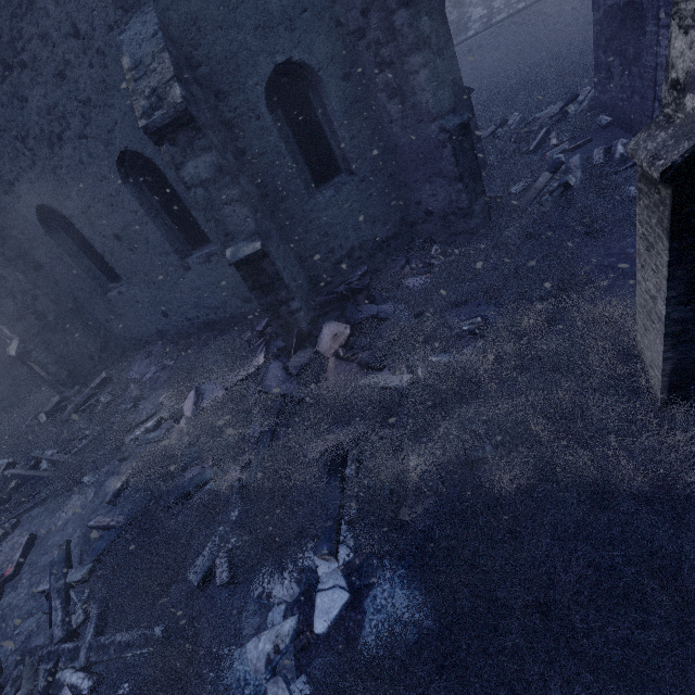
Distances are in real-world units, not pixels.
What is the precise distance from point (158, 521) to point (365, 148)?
6664 mm

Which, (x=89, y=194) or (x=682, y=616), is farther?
(x=89, y=194)

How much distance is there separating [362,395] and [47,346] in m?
8.25

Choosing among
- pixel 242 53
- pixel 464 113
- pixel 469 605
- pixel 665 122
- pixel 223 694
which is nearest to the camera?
pixel 665 122

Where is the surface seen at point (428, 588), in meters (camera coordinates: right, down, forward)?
(0.62, 1.86, 2.68)

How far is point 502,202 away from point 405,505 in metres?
6.32

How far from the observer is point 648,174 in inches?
86.3

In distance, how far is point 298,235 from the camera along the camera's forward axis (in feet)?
21.4

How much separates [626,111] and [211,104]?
8.86 meters

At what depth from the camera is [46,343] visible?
8.23 meters

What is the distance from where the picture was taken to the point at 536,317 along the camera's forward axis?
14.4ft

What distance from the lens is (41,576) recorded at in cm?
488

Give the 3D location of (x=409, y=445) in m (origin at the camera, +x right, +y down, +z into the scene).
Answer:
(0.65, 1.02, 3.62)

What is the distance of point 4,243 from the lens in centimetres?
779

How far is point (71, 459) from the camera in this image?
642cm

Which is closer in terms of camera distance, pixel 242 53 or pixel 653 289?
pixel 653 289

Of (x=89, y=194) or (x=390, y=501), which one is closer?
(x=390, y=501)

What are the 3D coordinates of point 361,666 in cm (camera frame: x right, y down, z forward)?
(10, 236, 258)

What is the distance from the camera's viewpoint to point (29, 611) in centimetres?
448

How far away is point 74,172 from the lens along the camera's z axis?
20.8 ft

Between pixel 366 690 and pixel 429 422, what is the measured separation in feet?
7.17

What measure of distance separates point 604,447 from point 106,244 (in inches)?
353

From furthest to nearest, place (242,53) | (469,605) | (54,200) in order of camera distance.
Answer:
(54,200) → (242,53) → (469,605)
